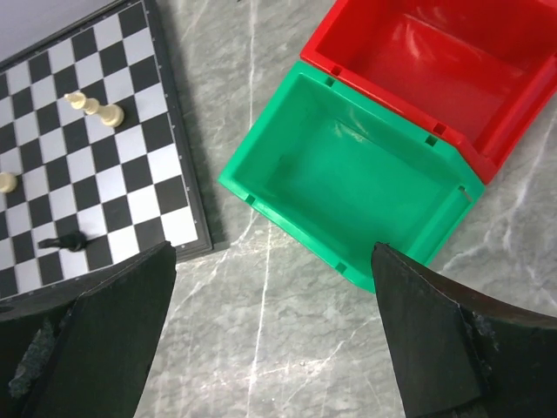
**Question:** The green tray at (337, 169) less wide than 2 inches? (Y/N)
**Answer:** N

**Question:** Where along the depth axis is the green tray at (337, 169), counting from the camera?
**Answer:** 13.3 inches

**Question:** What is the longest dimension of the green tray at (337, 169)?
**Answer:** 7.1 inches

